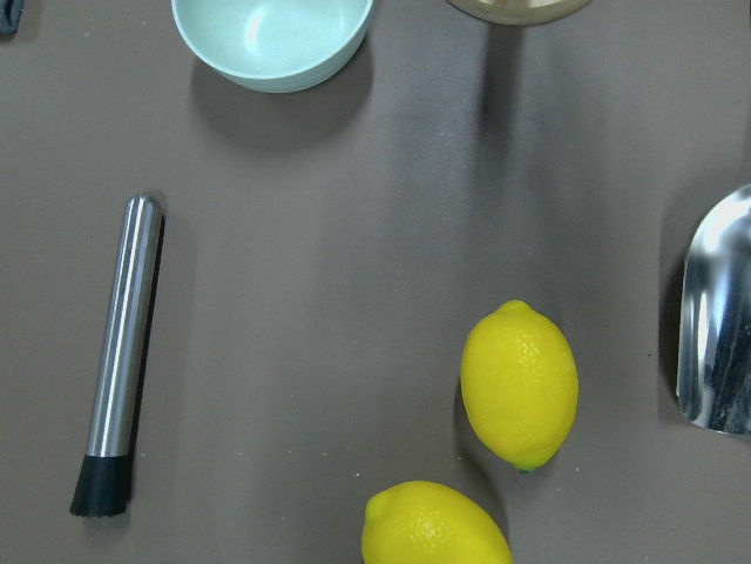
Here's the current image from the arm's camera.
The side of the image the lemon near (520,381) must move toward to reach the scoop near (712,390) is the right.
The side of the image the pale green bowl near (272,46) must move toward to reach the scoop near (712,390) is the right.
